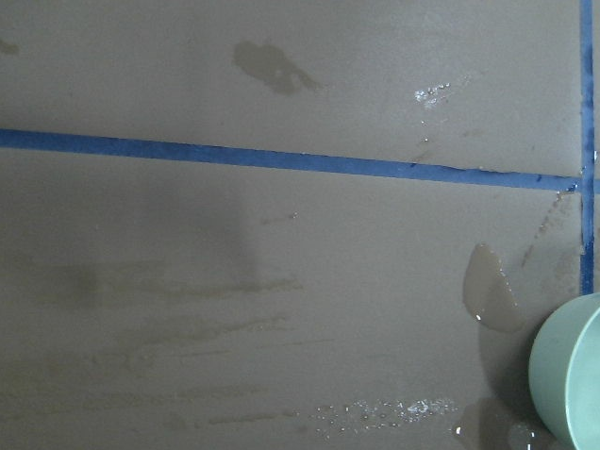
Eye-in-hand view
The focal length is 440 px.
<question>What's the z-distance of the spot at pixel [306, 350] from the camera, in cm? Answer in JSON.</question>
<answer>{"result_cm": 25.3}</answer>
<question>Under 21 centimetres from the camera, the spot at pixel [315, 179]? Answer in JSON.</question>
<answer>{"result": false}</answer>
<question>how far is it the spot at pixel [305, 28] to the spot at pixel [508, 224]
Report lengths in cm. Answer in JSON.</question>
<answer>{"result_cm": 17.6}</answer>
